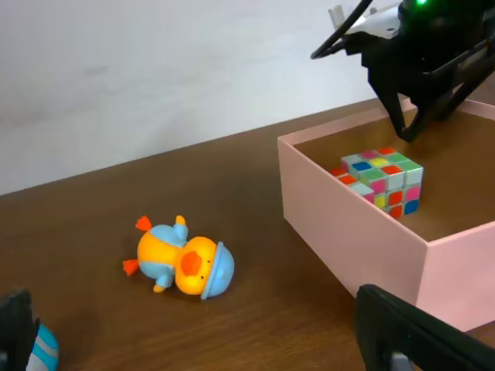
> how far in front of the tool tip is the yellow toy, along the approach
16.1 centimeters
> In which direction and by how much should the end effector translate sideways to align with the yellow toy?
0.4 centimeters to the left
